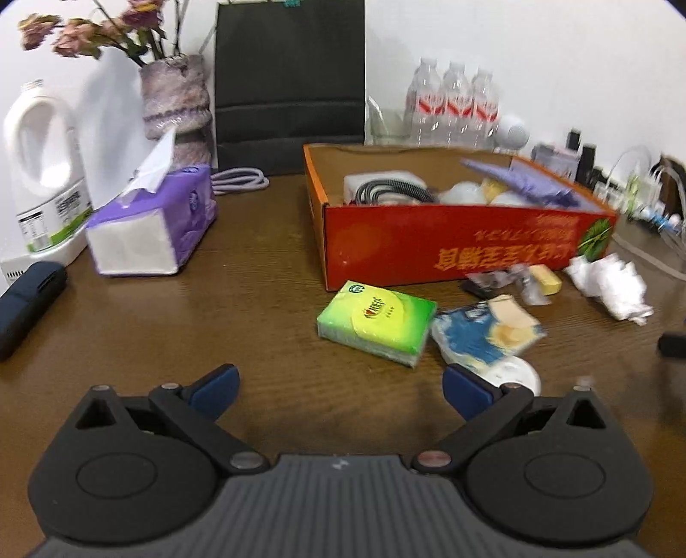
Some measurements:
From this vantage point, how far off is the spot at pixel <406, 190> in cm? 32.6cm
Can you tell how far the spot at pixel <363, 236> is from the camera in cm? 22.2cm
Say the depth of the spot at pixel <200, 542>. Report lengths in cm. 3.4cm
